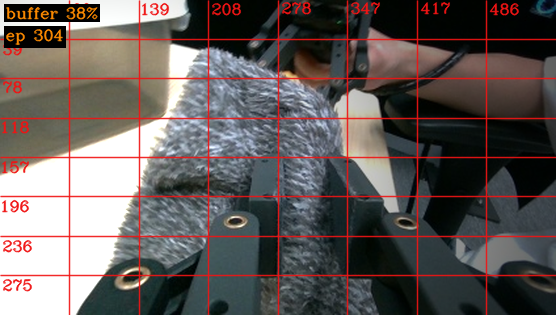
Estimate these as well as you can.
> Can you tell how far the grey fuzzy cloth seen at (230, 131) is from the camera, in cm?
That's 10.2 cm.
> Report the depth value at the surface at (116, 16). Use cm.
Maybe 23.5 cm.
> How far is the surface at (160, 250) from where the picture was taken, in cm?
9.6 cm from the camera.
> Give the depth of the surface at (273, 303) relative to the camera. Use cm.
9.1 cm from the camera.
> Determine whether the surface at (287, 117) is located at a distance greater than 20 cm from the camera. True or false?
False.
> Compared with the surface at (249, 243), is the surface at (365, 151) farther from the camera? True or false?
True.
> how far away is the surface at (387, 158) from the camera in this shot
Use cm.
Close to 36.5 cm.
